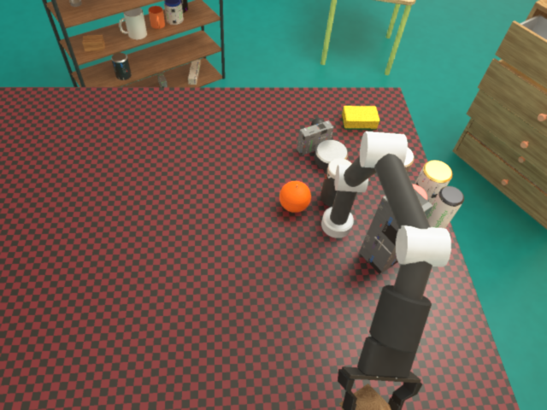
What's the z-distance of the box seen at [314, 137] from the camera (cm)? No need to be exact. Spell it out.
=> One hundred fourteen centimetres.
Compared with pixel [370, 127], is pixel [453, 342] farther from the camera?
=> No.
How far does the can seen at [329, 153] lie from the point of view of this shot (cm)? No need to be exact. Spell it out.
=> One hundred fourteen centimetres.
depth from camera for the sponge seen at [360, 118]
Use cm. No need to be exact. Spell it out.
=> One hundred twenty-three centimetres.
Range to pixel [395, 335] (cm)? No need to be exact. Spell it out.
=> Sixty centimetres.
